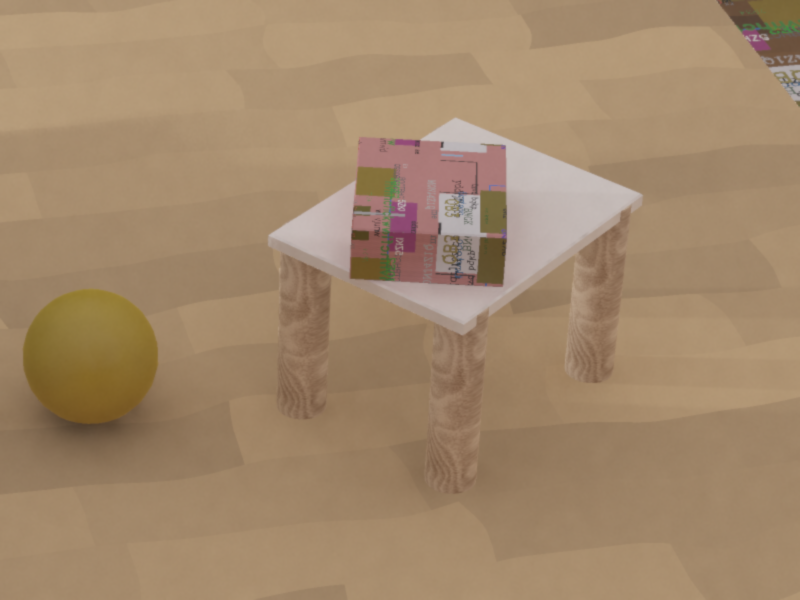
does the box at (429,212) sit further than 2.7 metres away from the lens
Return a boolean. False
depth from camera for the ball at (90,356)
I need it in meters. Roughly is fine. 1.3 metres.
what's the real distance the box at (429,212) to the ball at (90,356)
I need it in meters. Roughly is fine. 0.2 metres.
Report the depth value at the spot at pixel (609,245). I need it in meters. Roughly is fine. 1.3 metres.
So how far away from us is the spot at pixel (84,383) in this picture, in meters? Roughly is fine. 1.3 metres.
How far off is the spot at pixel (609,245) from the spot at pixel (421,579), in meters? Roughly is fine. 0.2 metres.
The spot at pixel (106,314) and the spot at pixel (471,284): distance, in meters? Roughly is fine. 0.2 metres.
